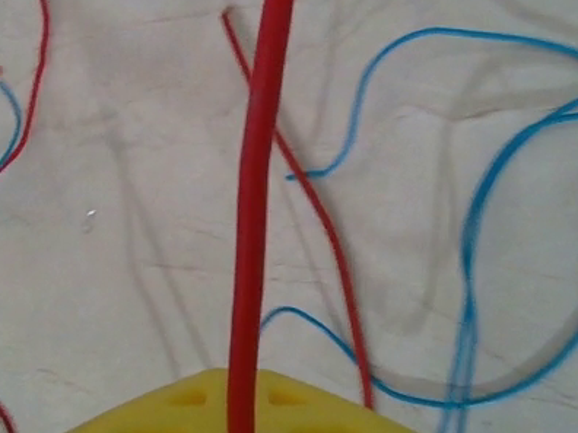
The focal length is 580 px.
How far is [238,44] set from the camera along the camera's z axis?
0.210m

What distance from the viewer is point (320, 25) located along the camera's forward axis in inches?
7.76

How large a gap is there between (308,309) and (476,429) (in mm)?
61

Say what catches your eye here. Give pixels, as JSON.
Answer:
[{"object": "red cable", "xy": [259, 168]}]

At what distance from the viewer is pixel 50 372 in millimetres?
248

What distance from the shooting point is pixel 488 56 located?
0.176m

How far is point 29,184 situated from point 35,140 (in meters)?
0.021

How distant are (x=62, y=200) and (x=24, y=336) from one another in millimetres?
66

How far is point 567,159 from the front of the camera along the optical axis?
0.168 meters

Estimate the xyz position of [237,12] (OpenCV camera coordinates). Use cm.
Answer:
(-1.9, -7.7, 21.0)

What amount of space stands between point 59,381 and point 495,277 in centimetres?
18.4

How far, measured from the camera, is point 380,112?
0.621 ft

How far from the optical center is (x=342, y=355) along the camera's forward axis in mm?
195

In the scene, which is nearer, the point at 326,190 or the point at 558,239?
the point at 558,239

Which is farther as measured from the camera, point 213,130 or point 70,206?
point 70,206

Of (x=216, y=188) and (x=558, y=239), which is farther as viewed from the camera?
(x=216, y=188)

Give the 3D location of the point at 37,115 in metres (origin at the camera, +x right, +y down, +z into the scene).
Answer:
(-0.116, -0.046, 0.252)

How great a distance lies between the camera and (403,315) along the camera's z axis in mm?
187
